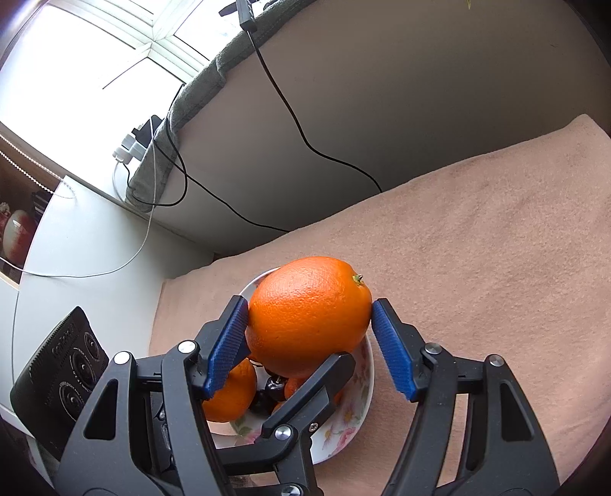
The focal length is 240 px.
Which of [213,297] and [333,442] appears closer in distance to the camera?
[333,442]

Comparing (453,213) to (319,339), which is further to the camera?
(453,213)

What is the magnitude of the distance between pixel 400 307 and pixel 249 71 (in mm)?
292

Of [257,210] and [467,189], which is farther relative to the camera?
[257,210]

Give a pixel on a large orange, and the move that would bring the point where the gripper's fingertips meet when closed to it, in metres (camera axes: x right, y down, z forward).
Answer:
[309, 314], offset (0.000, -0.005, -0.032)

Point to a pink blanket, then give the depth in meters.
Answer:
(477, 248), 0.134 meters

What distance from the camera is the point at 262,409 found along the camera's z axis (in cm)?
16.9

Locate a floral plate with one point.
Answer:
(356, 416)

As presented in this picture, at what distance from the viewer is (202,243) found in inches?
24.40

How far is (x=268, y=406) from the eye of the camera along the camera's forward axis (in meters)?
0.169

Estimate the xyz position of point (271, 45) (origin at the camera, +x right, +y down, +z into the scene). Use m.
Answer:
(-0.040, -0.218, 0.192)

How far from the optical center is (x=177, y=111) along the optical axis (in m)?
0.259

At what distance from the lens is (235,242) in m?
0.592

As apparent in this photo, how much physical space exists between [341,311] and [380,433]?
114 millimetres

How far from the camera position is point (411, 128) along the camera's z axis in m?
0.272

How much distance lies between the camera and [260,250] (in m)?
0.300

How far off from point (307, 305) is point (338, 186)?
0.310 metres

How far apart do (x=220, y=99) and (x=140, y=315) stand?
0.502 meters

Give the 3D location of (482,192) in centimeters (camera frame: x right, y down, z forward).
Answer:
(13.6, -3.8, 14.3)

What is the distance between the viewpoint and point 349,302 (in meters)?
0.101
